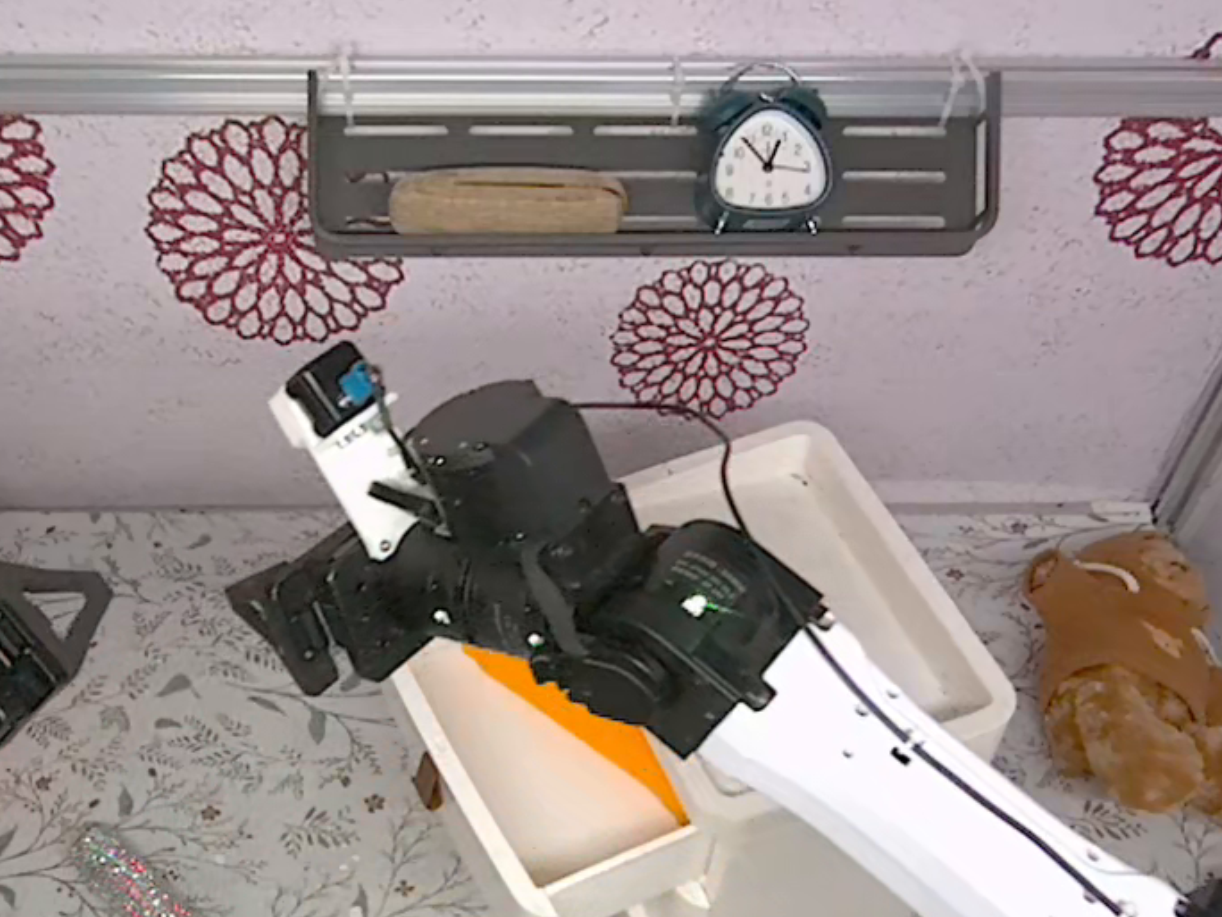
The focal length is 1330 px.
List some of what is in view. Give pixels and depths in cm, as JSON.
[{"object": "brown teddy bear", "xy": [1138, 706], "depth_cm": 97.6}, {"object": "green alarm clock", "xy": [769, 145], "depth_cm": 91.6}]
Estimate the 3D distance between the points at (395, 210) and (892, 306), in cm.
46.0
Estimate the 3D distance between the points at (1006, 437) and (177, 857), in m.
0.832
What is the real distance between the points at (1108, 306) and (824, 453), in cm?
40.2
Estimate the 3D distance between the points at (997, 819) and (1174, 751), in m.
0.521
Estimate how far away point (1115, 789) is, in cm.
94.7
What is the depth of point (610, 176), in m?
0.919
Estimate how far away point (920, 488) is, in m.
1.284
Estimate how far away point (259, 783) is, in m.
1.052
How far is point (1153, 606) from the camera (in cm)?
106.5
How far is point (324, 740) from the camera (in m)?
1.083
